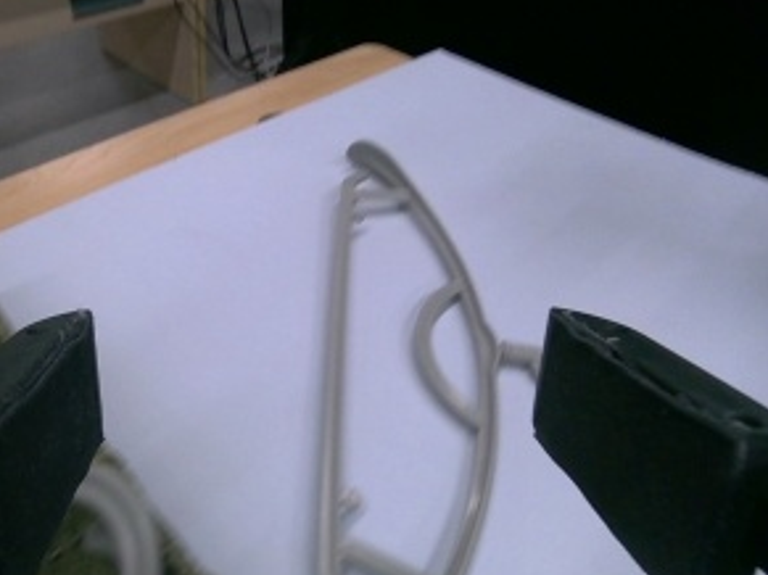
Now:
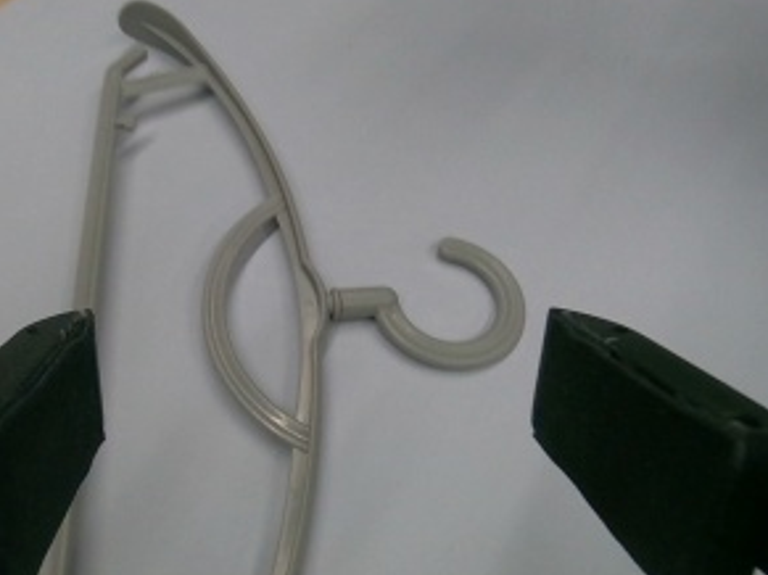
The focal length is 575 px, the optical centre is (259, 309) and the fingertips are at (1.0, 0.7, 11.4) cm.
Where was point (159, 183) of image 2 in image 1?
[376, 259]
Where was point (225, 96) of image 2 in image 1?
[420, 210]
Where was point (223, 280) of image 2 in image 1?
[425, 324]
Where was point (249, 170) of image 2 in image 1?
[438, 261]
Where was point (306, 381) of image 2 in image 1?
[484, 393]
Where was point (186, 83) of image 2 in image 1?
[389, 198]
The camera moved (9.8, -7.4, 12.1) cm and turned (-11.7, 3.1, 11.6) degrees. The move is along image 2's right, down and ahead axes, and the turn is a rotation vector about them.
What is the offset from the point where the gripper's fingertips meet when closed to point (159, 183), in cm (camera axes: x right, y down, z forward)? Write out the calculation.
In image 1: (376, 259)
Lens distortion: small
Without the rotation = (376, 259) rotated by (11.7, -3.1, -11.6) degrees = (323, 118)
Disparity in x = 323 − 159 = 164 px
Pixels from centre = 323 − 259 = 64 px
Depth = (focal length × move right − pixels from centre × move ahead) ÷ disparity = (575 × 9.8 − 64 × 12.1) ÷ 164 = (5635 − 774.4) ÷ 164 = 4860.6 ÷ 164 = 29.6 cm
Right of the camera = (x − centre x) × depth ÷ focal length = (159 − 259) × 29.6 ÷ 575 = -5.1 cm
Down from the camera = (y − centre y) × depth ÷ focal length = (183 − 309) × 29.6 ÷ 575 = -6.5 cm
Offset = (right, down, depth) − fingertips = (-5.1, -6.5, 29.6) − (1.0, 0.7, 11.4) = (-6.1, -7.2, 18.2) cm
Is that point where the fingertips would close? no
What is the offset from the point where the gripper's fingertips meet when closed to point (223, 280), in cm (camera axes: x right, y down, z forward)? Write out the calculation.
In image 1: (425, 324)
Lens distortion: small
Without the rotation = (425, 324) rotated by (11.7, -3.1, -11.6) degrees = (383, 176)
Disparity in x = 383 − 223 = 160 px
Pixels from centre = 383 − 259 = 124 px
Depth = (focal length × move right − pixels from centre × move ahead) ÷ disparity = (575 × 9.8 − 124 × 12.1) ÷ 160 = (5635 − 1500.4) ÷ 160 = 4134.6 ÷ 160 = 25.8 cm
Right of the camera = (x − centre x) × depth ÷ focal length = (223 − 259) × 25.8 ÷ 575 = -1.6 cm
Down from the camera = (y − centre y) × depth ÷ focal length = (280 − 309) × 25.8 ÷ 575 = -1.3 cm
Offset = (right, down, depth) − fingertips = (-1.6, -1.3, 25.8) − (1.0, 0.7, 11.4) = (-2.6, -2.0, 14.4) cm
Is that point where the fingertips would close? no
